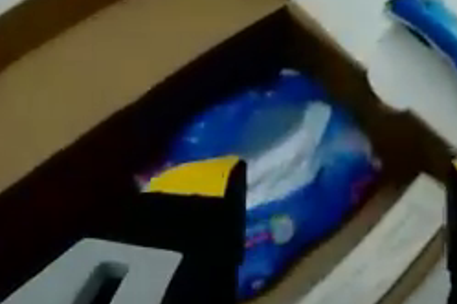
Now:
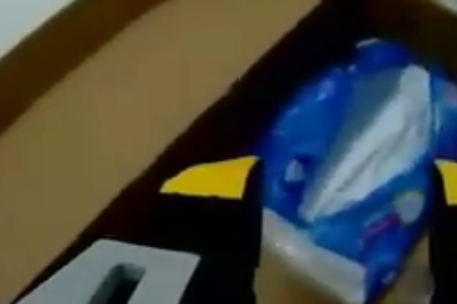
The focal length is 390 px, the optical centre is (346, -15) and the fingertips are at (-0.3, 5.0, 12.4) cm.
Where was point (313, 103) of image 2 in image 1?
[219, 121]
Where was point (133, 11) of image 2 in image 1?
[103, 0]
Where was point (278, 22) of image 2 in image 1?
[202, 41]
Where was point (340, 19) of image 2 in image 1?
[262, 47]
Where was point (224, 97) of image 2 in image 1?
[139, 101]
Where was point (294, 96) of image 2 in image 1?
[209, 109]
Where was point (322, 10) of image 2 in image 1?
[242, 37]
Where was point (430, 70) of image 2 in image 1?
[335, 111]
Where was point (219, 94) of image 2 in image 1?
[136, 96]
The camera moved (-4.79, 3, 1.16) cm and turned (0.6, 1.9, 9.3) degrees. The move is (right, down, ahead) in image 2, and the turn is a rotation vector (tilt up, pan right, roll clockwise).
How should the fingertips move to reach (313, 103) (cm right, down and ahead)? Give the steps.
In image 1: (219, 121)
Lens distortion: too large to triangulate
Estimated depth ~ 19.1 cm
Right of the camera ~ -1.7 cm
Down from the camera ~ 6.0 cm
Offset = (right, down, depth) - fingertips = (-1.7, 6.0, 19.1) - (-0.3, 5.0, 12.4) = (-1.4, 1.0, 6.7) cm
Between the fingers? no
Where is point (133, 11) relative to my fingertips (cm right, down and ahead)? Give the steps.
In image 1: (103, 0)
Lens distortion: too large to triangulate
Estimated depth ~ 25.5 cm
Right of the camera ~ -15.7 cm
Down from the camera ~ 1.9 cm
Offset = (right, down, depth) - fingertips = (-15.7, 1.9, 25.5) - (-0.3, 5.0, 12.4) = (-15.4, -3.1, 13.1) cm
Between the fingers? no
